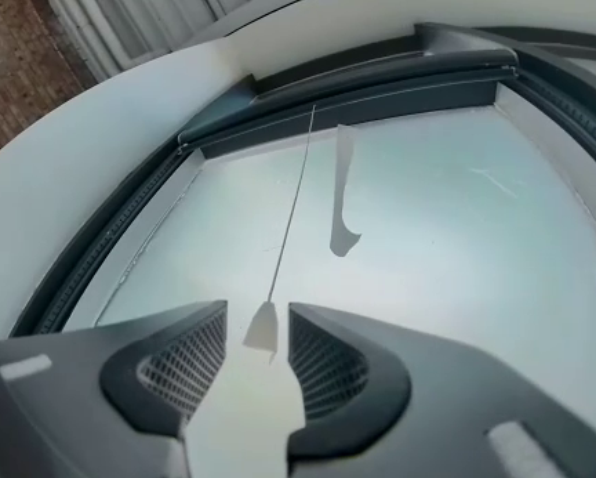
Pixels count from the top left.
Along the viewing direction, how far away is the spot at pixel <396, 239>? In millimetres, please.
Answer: 231 mm from the camera.
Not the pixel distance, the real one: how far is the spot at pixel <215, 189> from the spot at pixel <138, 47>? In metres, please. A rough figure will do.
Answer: ~1.79 m
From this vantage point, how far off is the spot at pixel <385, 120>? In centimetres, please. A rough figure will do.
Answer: Roughly 38 cm from the viewpoint.
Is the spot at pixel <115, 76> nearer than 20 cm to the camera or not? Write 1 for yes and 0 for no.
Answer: 0
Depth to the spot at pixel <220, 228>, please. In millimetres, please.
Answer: 335 mm or so.
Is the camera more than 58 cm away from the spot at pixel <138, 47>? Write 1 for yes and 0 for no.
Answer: 1
